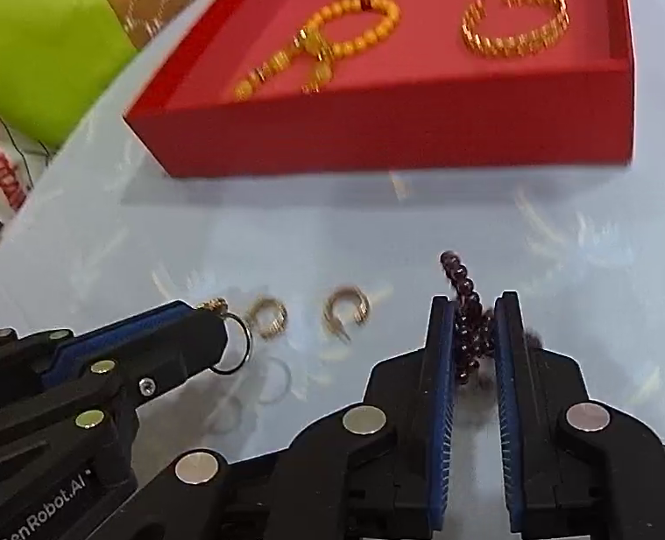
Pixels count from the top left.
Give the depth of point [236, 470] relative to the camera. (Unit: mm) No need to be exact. 82 mm
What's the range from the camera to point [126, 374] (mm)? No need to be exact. 136 mm
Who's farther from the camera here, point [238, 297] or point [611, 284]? point [238, 297]
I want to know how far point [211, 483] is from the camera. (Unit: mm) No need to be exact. 74 mm
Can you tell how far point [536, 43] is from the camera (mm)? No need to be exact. 236 mm
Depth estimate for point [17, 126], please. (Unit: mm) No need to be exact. 385 mm
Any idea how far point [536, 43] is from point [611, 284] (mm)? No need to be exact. 138 mm
